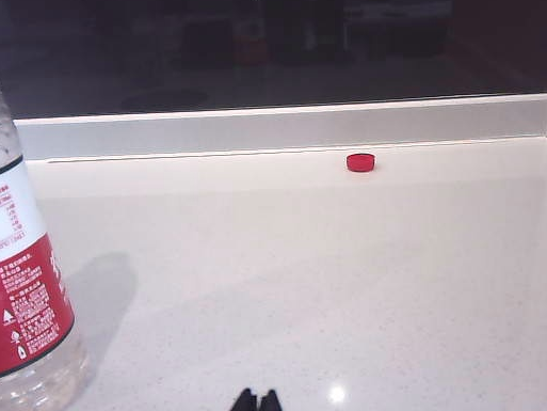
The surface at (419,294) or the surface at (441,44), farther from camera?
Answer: surface at (441,44)
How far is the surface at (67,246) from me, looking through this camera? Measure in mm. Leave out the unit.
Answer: 439
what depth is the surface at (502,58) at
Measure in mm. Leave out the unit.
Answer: 602
